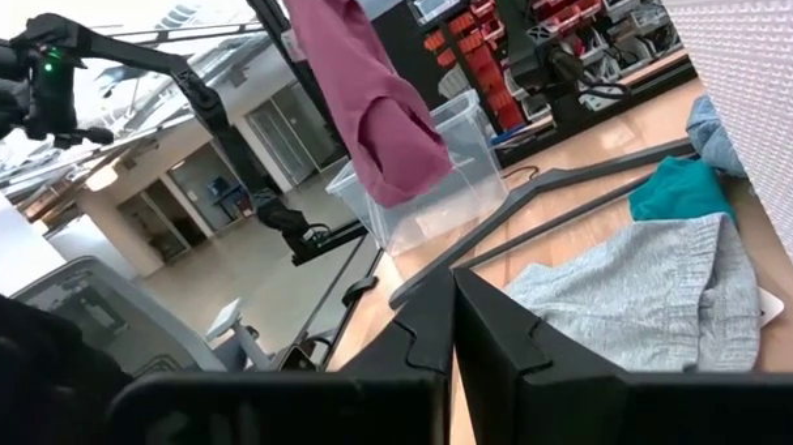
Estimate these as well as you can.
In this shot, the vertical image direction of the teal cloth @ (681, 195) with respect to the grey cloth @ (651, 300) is up.
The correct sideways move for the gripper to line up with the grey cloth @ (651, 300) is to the right.
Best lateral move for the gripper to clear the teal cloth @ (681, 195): left.
